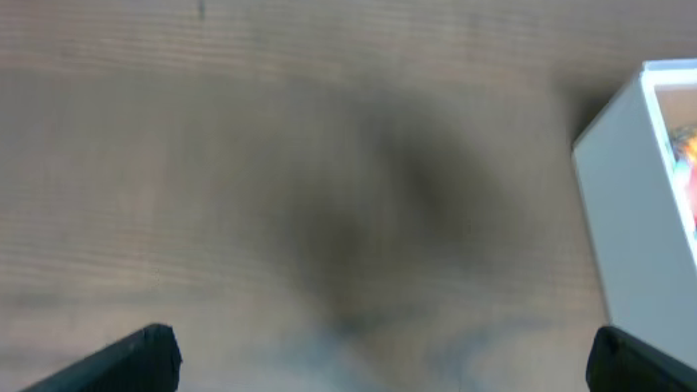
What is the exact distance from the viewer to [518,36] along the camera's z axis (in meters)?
0.37

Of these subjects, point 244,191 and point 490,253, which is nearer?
point 490,253

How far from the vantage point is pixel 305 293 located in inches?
12.03

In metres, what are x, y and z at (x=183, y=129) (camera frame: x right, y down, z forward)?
(-0.133, -0.054, 0.361)

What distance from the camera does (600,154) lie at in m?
0.28

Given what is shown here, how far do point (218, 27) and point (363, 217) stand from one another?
0.22 meters

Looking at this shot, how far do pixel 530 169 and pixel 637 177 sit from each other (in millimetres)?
91

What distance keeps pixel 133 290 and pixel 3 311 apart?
0.09m

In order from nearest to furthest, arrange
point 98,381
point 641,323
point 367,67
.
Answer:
point 98,381
point 641,323
point 367,67

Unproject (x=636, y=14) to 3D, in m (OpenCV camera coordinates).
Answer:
(0.260, -0.165, 0.372)

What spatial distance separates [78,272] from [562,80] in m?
0.41

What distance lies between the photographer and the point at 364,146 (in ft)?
1.13

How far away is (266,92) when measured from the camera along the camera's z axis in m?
0.37

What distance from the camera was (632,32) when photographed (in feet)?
1.20

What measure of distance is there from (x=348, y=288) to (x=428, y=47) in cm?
21.8

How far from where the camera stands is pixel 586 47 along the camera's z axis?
1.192 feet

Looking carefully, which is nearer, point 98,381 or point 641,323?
point 98,381

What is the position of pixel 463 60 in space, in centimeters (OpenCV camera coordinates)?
(9.9, -11.6, 36.7)

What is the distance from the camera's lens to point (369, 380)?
0.926 ft

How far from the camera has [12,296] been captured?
1.050 ft

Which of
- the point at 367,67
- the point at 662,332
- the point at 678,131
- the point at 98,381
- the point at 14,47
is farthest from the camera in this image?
the point at 14,47

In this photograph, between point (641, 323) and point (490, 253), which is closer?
point (641, 323)

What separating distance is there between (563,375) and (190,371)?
24.5cm
